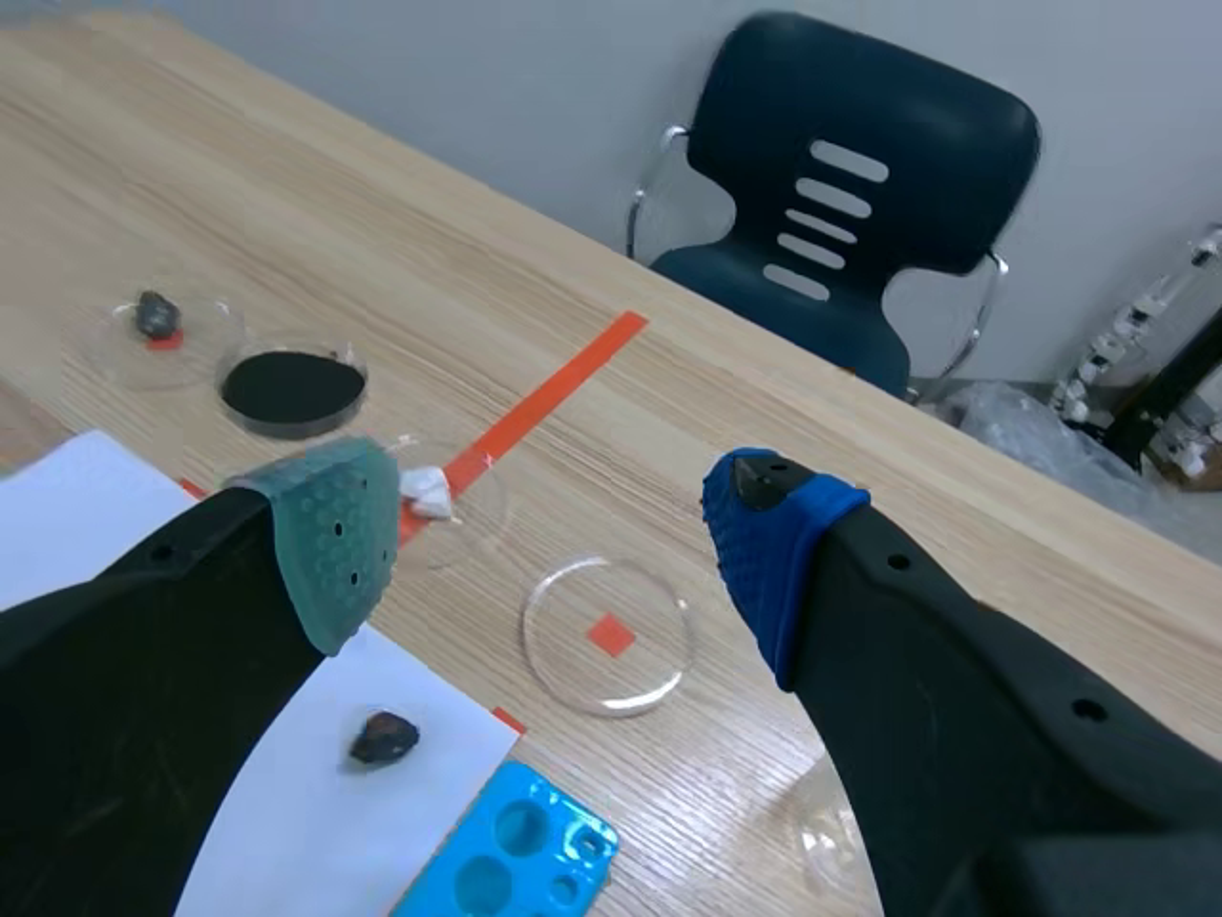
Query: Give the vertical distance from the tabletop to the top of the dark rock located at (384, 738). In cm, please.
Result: 2.1 centimeters
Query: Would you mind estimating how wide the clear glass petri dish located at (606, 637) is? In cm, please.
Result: 9.1 centimeters
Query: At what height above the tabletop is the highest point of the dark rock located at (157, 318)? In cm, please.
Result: 2.2 centimeters
